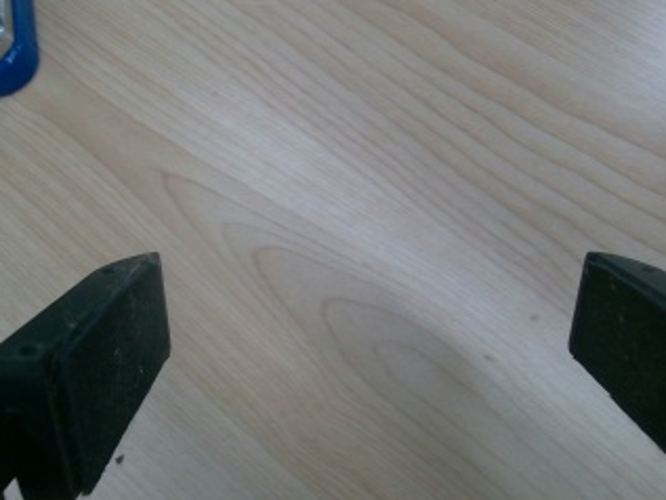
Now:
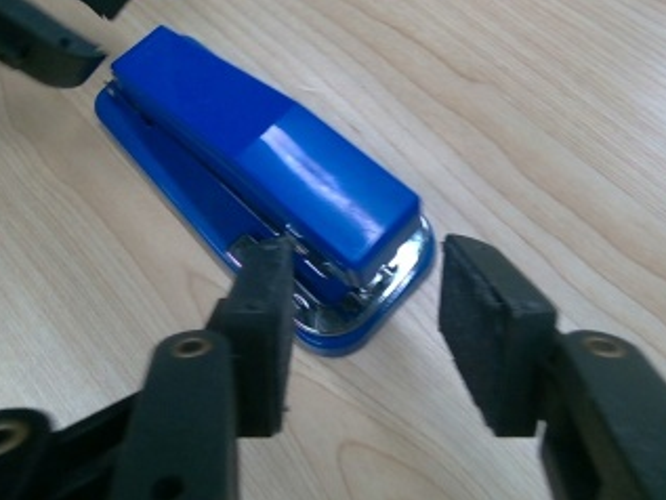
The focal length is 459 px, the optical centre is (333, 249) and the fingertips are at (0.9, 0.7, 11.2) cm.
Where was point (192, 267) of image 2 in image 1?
[166, 169]
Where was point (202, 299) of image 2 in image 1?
[181, 197]
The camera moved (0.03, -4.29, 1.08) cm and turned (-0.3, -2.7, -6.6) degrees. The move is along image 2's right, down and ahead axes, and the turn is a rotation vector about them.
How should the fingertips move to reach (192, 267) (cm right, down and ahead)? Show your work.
Same point in image 1: (166, 169)
Lens distortion: small
Without the rotation = (166, 169) rotated by (0.3, 2.7, 6.6) degrees = (200, 151)
Disparity in y = 151 - 267 = -116 px
Pixels from centre = 151 - 249 = -98 px
Depth = (focal length * move down - pixels from centre * move ahead) / disparity = (459 * (-4.29) - (-98) * 1.08) / (-116) = (-1969.11 - (-105.84)) / (-116) = -1863.27 / (-116) = 16.1 cm
Right of the camera = (x - centre x) * depth / focal length = (192 - 333) * 16.1 / 459 = -4.9 cm
Down from the camera = (y - centre y) * depth / focal length = (267 - 249) * 16.1 / 459 = 0.6 cm
Offset = (right, down, depth) - fingertips = (-4.9, 0.6, 16.1) - (0.9, 0.7, 11.2) = (-5.8, -0.1, 4.9) cm
Would closing now pinch that exact spot? no
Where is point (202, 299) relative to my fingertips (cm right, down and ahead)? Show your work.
Same point in image 1: (181, 197)
Lens distortion: small
Without the rotation = (181, 197) rotated by (0.3, 2.7, 6.6) degrees = (211, 180)
Disparity in y = 180 - 299 = -119 px
Pixels from centre = 180 - 249 = -69 px
Depth = (focal length * move down - pixels from centre * move ahead) / disparity = (459 * (-4.29) - (-69) * 1.08) / (-119) = (-1969.11 - (-74.52)) / (-119) = -1894.59 / (-119) = 15.9 cm
Right of the camera = (x - centre x) * depth / focal length = (202 - 333) * 15.9 / 459 = -4.5 cm
Down from the camera = (y - centre y) * depth / focal length = (299 - 249) * 15.9 / 459 = 1.7 cm
Offset = (right, down, depth) - fingertips = (-4.5, 1.7, 15.9) - (0.9, 0.7, 11.2) = (-5.4, 1.0, 4.7) cm
Would closing now pinch that exact spot? no
